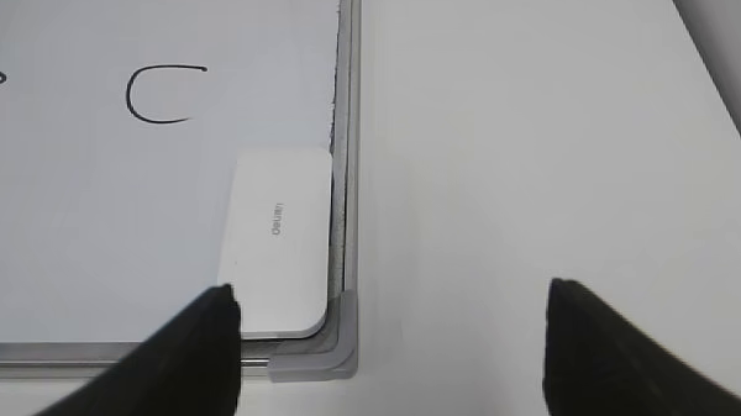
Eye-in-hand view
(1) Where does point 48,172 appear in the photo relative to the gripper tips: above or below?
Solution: above
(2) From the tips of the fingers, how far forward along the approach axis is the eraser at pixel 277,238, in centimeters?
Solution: ~22.1 centimeters
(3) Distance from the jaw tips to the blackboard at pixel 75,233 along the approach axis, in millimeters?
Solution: ~243 millimeters
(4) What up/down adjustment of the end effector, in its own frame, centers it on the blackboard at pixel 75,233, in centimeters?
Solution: 10.5 centimeters down
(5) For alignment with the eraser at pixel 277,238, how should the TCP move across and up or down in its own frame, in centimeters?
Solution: 6.5 centimeters to the left, 9.9 centimeters down
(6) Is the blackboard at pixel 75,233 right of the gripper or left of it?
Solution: left
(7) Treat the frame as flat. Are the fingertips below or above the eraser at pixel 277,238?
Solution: below
